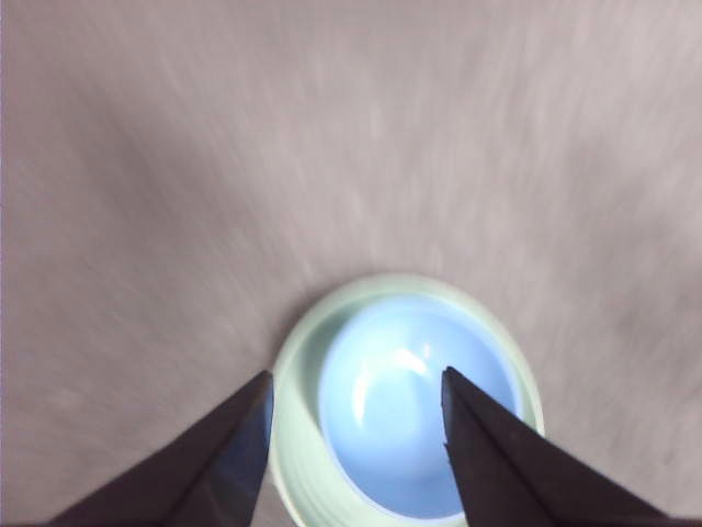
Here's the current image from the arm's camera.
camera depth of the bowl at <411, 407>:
37.2cm
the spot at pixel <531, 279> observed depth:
43.7cm
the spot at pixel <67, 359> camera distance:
33.1cm
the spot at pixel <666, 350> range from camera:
44.4cm
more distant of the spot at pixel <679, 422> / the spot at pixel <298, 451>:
The spot at pixel <679, 422>
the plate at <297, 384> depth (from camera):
35.4cm
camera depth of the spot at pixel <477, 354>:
36.1cm
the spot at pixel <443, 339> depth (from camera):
38.6cm
